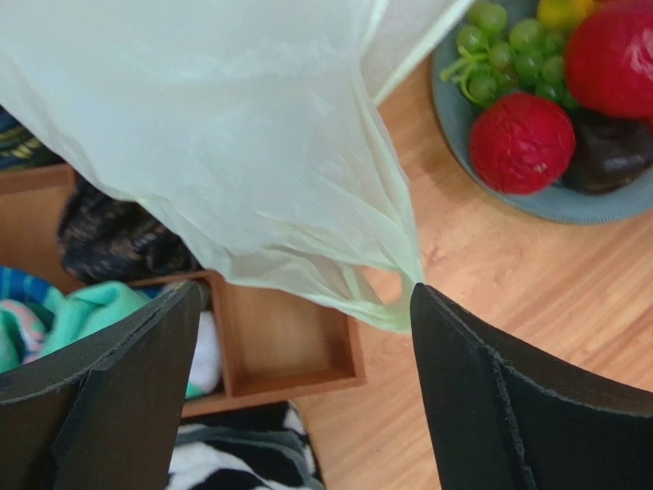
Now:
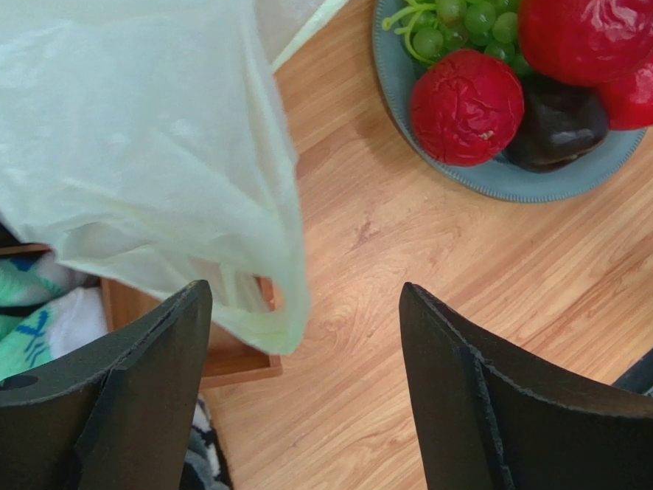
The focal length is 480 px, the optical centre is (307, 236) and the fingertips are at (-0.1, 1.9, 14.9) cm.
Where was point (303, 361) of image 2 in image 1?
[382, 374]
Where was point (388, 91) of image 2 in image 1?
[448, 131]
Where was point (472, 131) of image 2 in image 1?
[526, 165]
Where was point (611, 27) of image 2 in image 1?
[649, 69]
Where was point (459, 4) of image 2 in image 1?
[509, 53]
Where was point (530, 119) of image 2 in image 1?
[581, 150]
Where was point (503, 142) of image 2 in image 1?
[556, 173]
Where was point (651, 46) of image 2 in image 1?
out of view
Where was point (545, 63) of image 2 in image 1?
[592, 101]
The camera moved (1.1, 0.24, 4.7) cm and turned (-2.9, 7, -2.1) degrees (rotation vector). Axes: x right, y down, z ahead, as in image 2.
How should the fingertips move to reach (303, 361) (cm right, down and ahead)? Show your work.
Match in image 1: (382, 374)
Lens distortion: small
With the camera's turn undone = (382, 374) rotated by (2.9, -7, 2.1) degrees = (318, 348)
Parallax in x = 318 - 303 = 15 px
Pixels from centre = 318 - 307 = 11 px
Depth = (focal length × move right - pixels from centre × move ahead) / parallax = (480 × 1.1 - 11 × 4.7) / 15 = (528 - 51.7) / 15 = 476.3 / 15 = 31.8 cm
Right of the camera = (x - centre x) × depth / focal length = (303 - 307) × 31.8 / 480 = -0.3 cm
Down from the camera = (y - centre y) × depth / focal length = (361 - 236) × 31.8 / 480 = 8.3 cm
Offset = (right, down, depth) - fingertips = (-0.3, 8.3, 31.8) - (-0.1, 1.9, 14.9) = (-0.2, 6.4, 16.9) cm
Between the fingers? no
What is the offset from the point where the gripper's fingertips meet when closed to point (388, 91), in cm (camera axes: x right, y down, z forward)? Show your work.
Match in image 1: (448, 131)
Lens distortion: small
With the camera's turn undone = (448, 131) rotated by (2.9, -7, 2.1) degrees = (392, 113)
Parallax in y = 113 - 91 = 22 px
Pixels from centre = 113 - 236 = -123 px
Depth = (focal length × move down - pixels from centre × move ahead) / parallax = (480 × 0.24 - (-123) × 4.7) / 22 = (115.2 - (-578.1)) / 22 = 693.3 / 22 = 31.5 cm
Right of the camera = (x - centre x) × depth / focal length = (388 - 307) × 31.5 / 480 = 5.3 cm
Down from the camera = (y - centre y) × depth / focal length = (91 - 236) × 31.5 / 480 = -9.5 cm
Offset = (right, down, depth) - fingertips = (5.3, -9.5, 31.5) - (-0.1, 1.9, 14.9) = (5.4, -11.4, 16.6) cm
Between the fingers? no
